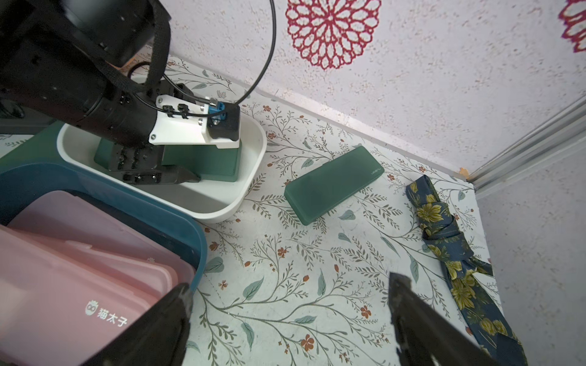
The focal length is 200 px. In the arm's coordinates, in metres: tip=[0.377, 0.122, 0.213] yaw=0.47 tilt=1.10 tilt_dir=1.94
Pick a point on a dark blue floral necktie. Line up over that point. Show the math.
Dark blue floral necktie: at (444, 227)
Going straight down, the gripper lands at: (260, 320)
Offset right in the picture ≈ 0.287 m
Offset up in the picture ≈ 0.121 m
Picture right, in the arm's axes = (cos(yaw), sin(yaw)) = (cos(0.47), sin(0.47)) = (0.892, 0.453)
Picture up, in the arm's axes = (-sin(yaw), cos(yaw)) = (-0.453, 0.892)
Move = offset right · picture right + offset up · picture up = 0.287 · (0.892, 0.453) + 0.121 · (-0.453, 0.892) = (0.201, 0.238) m
Goal = tip + move = (0.377, 0.122) + (0.201, 0.238) = (0.578, 0.360) m
Length of the move = √(0.201² + 0.238²) = 0.312 m
Lined up to begin with (within 0.02 m)? 0.312 ≥ 0.02, so no
